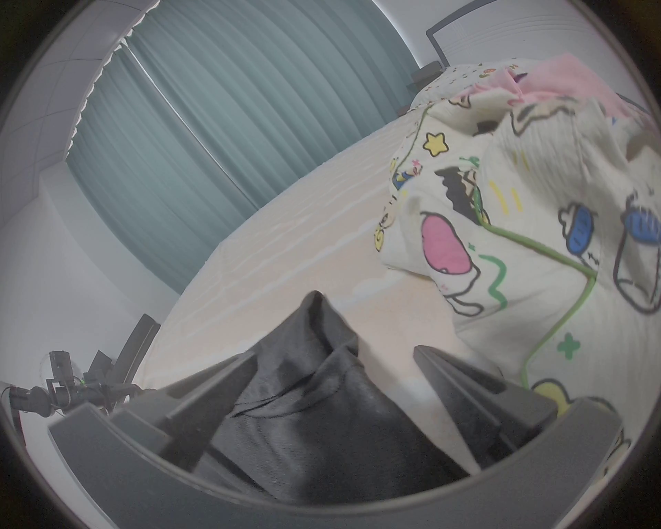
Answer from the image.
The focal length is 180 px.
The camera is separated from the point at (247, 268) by 33.0 cm.
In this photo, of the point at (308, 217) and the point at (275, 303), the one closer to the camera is the point at (275, 303).
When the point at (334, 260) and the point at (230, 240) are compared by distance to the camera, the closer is the point at (334, 260).
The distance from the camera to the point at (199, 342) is 23.3 cm.
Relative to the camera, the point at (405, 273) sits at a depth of 11.5 cm.
